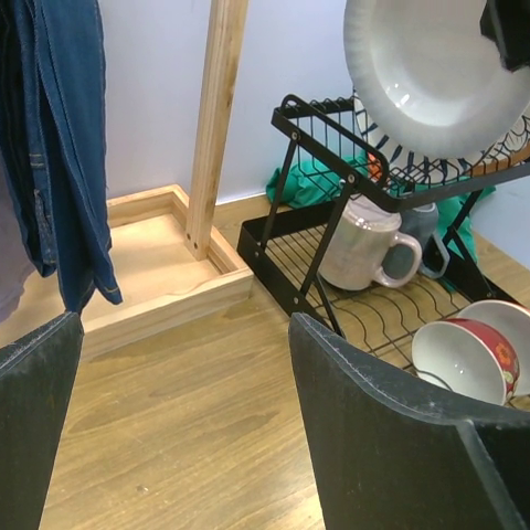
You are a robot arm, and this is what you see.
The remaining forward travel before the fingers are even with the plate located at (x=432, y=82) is 350 millimetres.
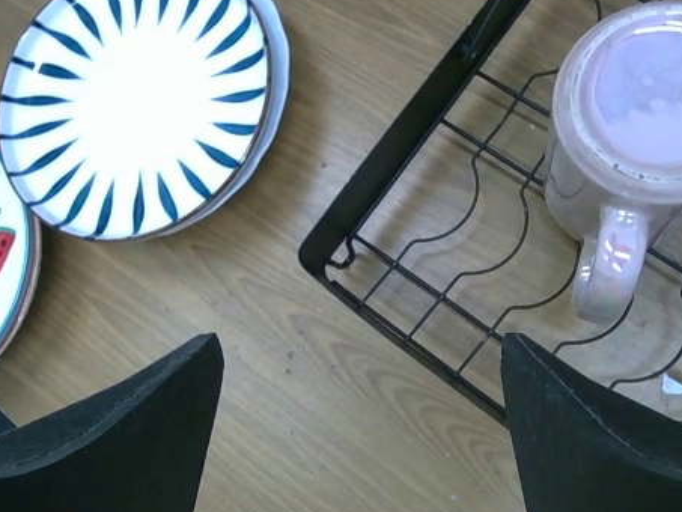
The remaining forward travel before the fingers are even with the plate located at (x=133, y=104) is 264 millimetres.
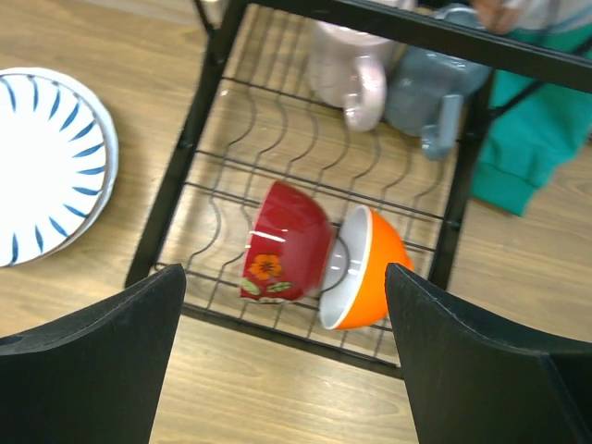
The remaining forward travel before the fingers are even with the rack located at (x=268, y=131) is 269 millimetres.
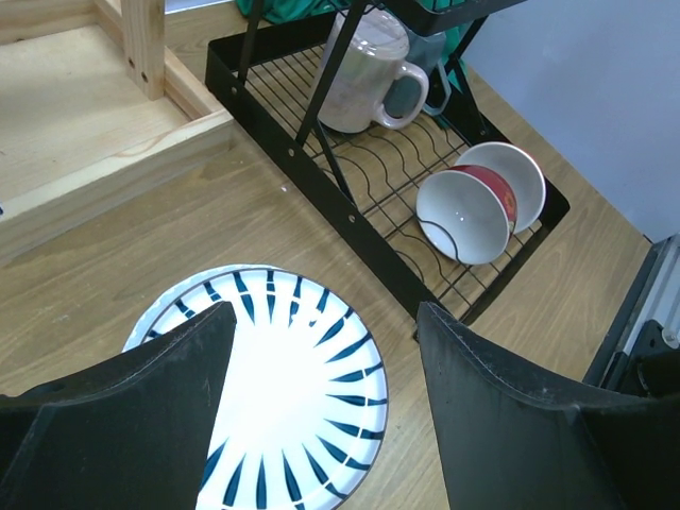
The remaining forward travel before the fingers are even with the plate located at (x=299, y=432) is 24 millimetres.
